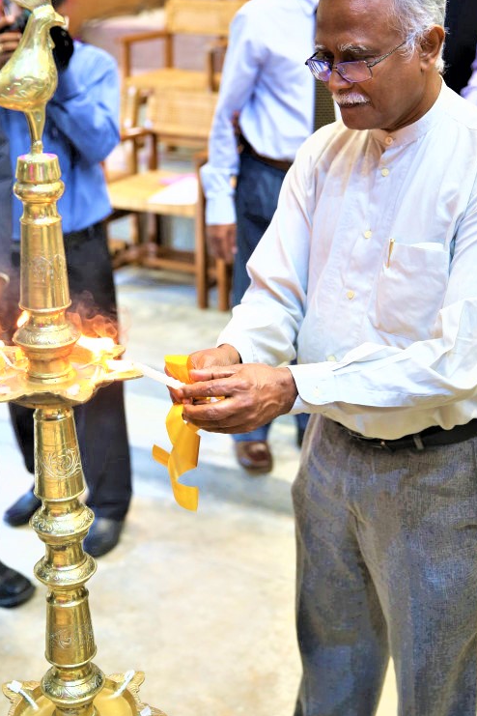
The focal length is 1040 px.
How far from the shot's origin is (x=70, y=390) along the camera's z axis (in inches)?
48.1

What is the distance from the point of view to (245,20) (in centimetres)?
354

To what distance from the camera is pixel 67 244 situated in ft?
10.8

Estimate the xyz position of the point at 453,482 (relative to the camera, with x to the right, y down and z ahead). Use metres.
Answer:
(0.39, 0.23, 1.92)

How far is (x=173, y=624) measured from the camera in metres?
3.11

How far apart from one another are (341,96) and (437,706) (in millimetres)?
1163

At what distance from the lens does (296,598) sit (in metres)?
2.20

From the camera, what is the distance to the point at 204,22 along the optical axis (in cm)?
671

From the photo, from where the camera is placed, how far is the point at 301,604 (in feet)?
7.22

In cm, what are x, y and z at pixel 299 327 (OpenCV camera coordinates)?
(12, -6, 205)

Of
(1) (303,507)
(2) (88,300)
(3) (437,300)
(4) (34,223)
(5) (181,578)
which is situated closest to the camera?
(4) (34,223)

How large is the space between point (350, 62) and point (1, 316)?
1003 millimetres

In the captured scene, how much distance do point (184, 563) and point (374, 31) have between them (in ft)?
7.13

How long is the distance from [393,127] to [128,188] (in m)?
4.23

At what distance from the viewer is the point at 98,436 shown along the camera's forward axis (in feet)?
10.9

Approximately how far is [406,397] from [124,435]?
1966 millimetres

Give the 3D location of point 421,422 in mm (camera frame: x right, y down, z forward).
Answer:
(322, 114, 1837)

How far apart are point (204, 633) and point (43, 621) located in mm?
472

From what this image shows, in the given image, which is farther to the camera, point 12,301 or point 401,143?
point 12,301

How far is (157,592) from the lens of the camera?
3.27m

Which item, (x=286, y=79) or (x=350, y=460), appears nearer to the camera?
(x=350, y=460)

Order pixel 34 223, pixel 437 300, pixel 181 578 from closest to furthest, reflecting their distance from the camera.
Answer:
pixel 34 223
pixel 437 300
pixel 181 578

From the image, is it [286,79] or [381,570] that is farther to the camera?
[286,79]
